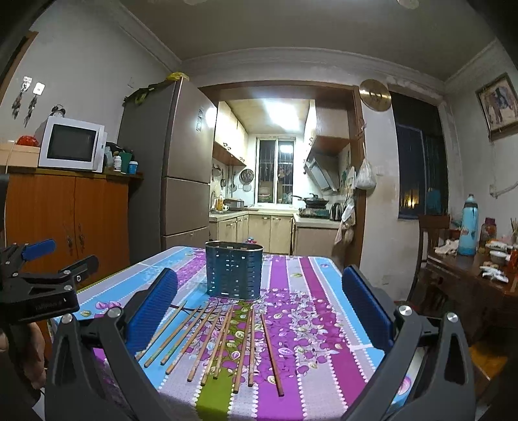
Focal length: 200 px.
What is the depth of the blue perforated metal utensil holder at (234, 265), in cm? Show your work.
Real span: about 14.1 cm
Edge pixels: (206, 268), (261, 272)
Span in pixels = sqrt((261 - 206)^2 + (272 - 268)^2) = 55 px
Depth = focal length * real span / span in pixels = 200 * 14.1 / 55 = 51.3 cm
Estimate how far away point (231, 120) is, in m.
2.722
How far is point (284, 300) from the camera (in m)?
0.493
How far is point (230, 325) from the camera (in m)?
0.367
